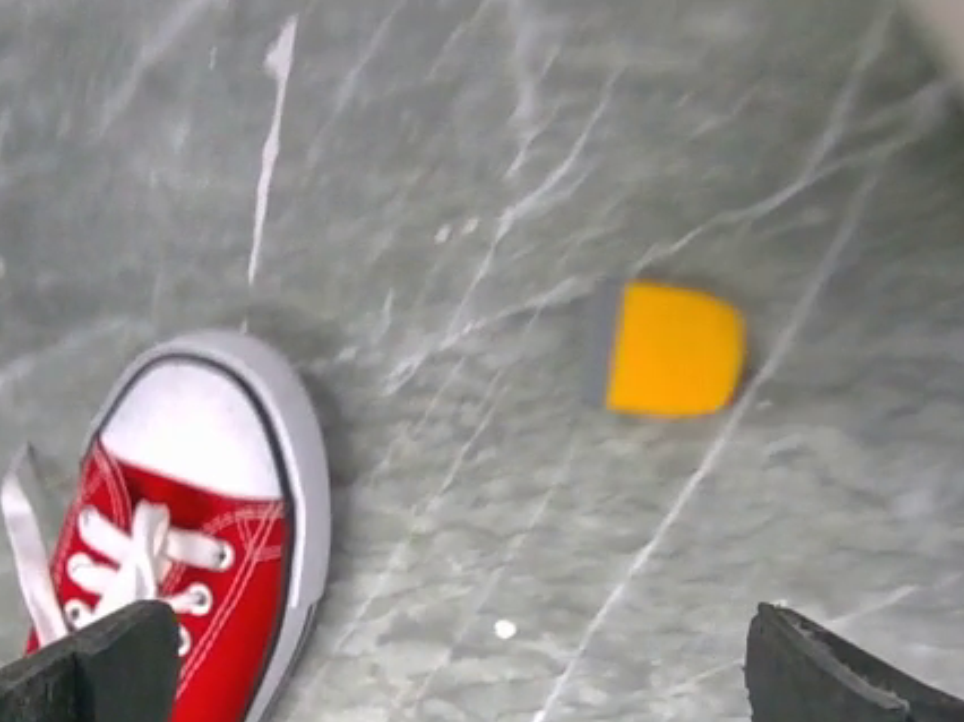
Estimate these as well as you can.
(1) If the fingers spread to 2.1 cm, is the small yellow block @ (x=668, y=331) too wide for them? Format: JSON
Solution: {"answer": true}
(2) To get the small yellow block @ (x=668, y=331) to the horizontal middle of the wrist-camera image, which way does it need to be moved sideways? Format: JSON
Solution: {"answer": "left"}
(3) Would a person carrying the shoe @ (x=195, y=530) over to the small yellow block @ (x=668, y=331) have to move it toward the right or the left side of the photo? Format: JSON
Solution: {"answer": "right"}
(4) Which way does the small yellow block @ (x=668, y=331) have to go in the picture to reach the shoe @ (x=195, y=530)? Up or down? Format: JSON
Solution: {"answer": "down"}
